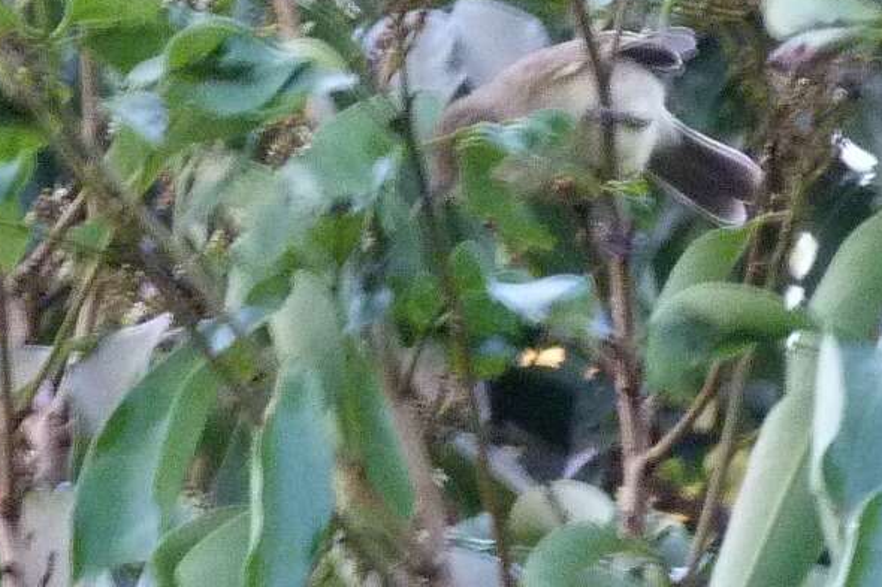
est. distance the thin twig at (685,418) to the green leaf at (141,465) - 0.19 meters.
depth of pixel (347,211) - 0.90 meters.
the green leaf at (141,465) depth from viewpoint - 0.90 meters.
depth at the thin twig at (685,418) - 1.01 meters.
distance between pixel (169,415) and pixel (233,94) - 0.10 meters.
pixel (169,415) camera range - 0.90 meters.
sensor-to-pixel (233,94) distance - 0.87 meters.
distance from camera to pixel (349,206) - 0.89 meters.
